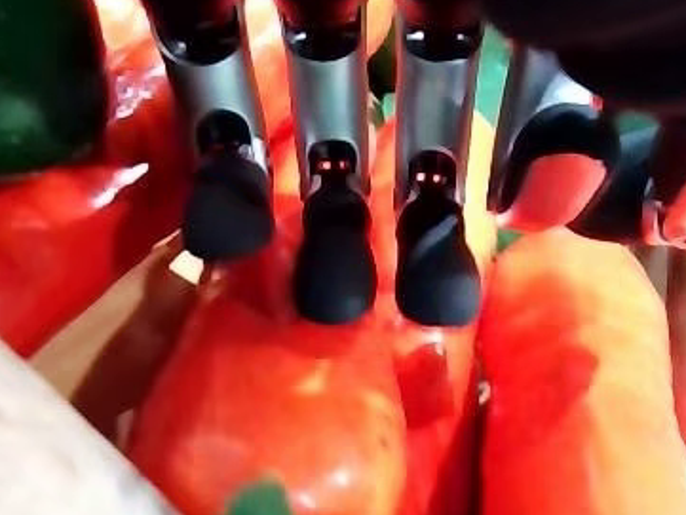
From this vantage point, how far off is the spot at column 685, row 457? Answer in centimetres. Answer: 11.4 cm
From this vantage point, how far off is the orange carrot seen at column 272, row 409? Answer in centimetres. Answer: 9.7 cm
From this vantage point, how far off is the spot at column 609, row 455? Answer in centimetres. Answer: 10.6 cm
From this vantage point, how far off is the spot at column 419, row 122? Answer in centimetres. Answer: 10.4 cm
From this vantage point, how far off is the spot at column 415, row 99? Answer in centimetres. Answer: 10.1 cm
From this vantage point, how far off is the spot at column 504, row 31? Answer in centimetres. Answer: 6.7 cm
